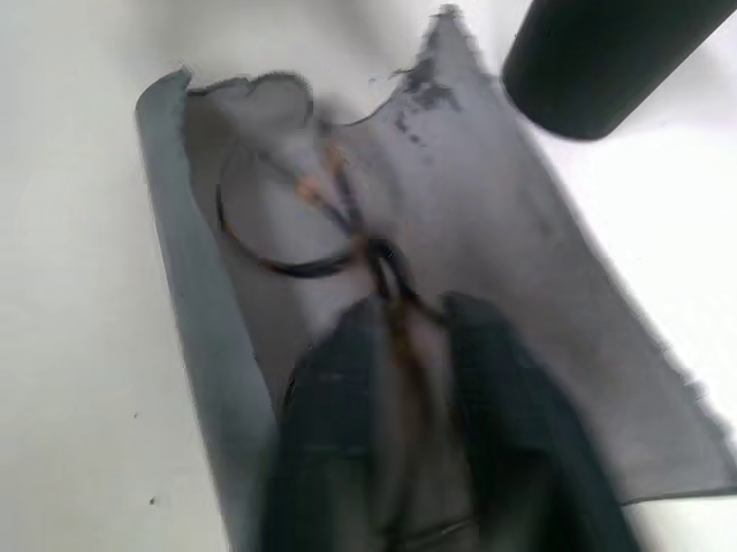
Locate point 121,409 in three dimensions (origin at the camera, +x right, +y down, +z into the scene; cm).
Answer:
(-6.0, 3.3, 11.2)

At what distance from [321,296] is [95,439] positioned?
0.215ft

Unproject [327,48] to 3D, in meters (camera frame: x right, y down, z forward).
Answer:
(-0.014, -0.092, 0.183)

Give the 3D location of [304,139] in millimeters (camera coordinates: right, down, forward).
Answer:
(-20, -47, 155)

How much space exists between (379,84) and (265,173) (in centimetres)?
6.8

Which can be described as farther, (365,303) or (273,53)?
(273,53)

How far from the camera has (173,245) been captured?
10.0cm

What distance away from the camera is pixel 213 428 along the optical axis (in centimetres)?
7.6

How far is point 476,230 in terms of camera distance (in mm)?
134

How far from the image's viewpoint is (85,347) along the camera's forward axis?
118 mm

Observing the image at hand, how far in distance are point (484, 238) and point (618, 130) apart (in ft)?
0.37

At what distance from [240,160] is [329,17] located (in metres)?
0.09

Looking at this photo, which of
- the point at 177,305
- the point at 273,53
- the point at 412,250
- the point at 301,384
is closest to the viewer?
the point at 301,384

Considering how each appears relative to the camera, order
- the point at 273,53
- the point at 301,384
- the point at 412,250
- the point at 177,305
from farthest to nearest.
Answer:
the point at 273,53
the point at 412,250
the point at 177,305
the point at 301,384

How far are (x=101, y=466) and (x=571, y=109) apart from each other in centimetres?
19.9

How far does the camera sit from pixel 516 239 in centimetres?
13.1

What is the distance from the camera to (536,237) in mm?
139

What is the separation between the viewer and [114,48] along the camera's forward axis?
0.534ft

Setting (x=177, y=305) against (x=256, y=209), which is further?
(x=256, y=209)

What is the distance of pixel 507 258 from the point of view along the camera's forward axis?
0.13 metres

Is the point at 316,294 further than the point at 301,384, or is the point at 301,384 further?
the point at 316,294

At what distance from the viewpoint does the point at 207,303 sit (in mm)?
91

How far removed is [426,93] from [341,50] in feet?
0.13
